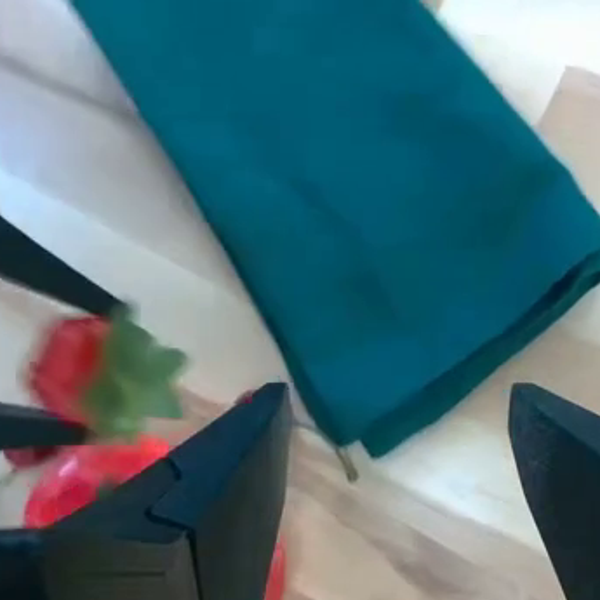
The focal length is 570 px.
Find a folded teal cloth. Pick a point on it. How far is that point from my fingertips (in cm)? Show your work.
Where the fingertips would meet: at (417, 409), depth ≈ 10.9 cm
Folded teal cloth: at (364, 207), depth ≈ 21.0 cm
Ahead = object depth - fingertip depth = 21.0 - 10.9 = 10.1 cm
Right of the fingertips ≈ -1.0 cm
Down from the fingertips ≈ -5.7 cm
Distance = √(ahead² + right² + down²) = √(10.1² + (-1.0)² + (-5.7)²) = 11.6 cm
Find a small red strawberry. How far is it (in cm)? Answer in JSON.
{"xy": [86, 376], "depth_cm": 14.7}
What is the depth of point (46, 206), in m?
0.261
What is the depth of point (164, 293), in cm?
24.0
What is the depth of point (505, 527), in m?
0.197
